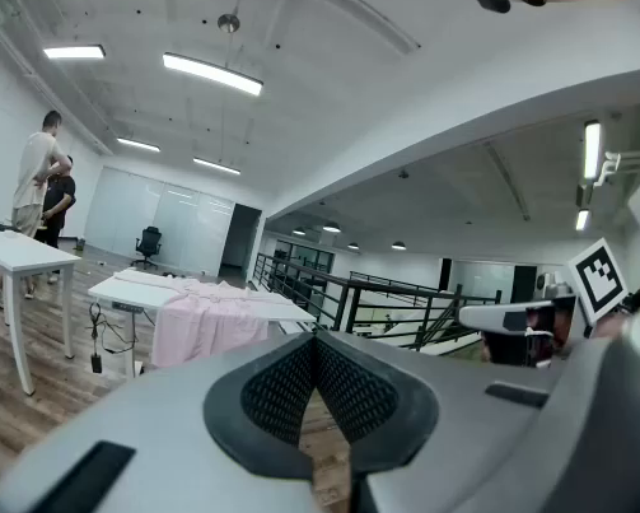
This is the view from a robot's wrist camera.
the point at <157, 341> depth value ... 26 inches
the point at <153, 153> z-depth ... 142 inches
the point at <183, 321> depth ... 28 inches
